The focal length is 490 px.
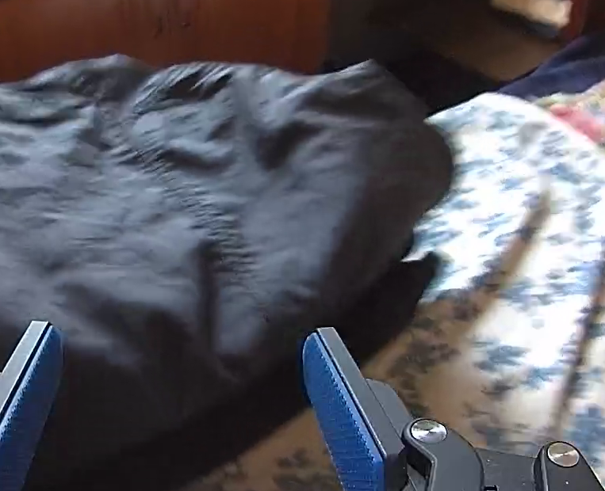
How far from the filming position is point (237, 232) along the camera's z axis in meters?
0.230

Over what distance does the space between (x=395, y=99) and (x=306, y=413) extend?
0.635 feet

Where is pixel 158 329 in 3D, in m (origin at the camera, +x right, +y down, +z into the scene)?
(-0.051, 0.031, 0.170)

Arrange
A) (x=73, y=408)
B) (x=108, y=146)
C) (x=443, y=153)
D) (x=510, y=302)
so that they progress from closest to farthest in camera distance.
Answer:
(x=73, y=408) → (x=108, y=146) → (x=443, y=153) → (x=510, y=302)

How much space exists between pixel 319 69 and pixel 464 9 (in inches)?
22.84

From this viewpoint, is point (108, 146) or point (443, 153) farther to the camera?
point (443, 153)

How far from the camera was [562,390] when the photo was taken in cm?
32.2

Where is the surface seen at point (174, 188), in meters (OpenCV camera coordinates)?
(-0.066, -0.030, 0.244)

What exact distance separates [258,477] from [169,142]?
0.200m

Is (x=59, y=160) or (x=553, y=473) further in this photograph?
(x=59, y=160)

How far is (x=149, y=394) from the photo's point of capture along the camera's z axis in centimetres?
16.4

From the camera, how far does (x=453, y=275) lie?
1.297 ft

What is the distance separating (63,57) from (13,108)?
521mm

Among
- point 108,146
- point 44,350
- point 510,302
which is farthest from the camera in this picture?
point 510,302

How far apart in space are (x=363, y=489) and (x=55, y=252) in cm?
14.7

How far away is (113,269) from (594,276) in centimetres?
41.9

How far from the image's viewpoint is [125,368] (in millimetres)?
157

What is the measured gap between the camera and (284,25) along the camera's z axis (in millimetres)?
926

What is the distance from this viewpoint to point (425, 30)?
1155mm

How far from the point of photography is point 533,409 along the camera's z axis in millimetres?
314

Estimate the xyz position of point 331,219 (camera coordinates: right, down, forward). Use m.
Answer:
(0.014, -0.012, 0.228)

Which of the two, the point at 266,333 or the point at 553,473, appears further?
the point at 266,333

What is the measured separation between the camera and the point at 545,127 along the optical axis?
25.71 inches
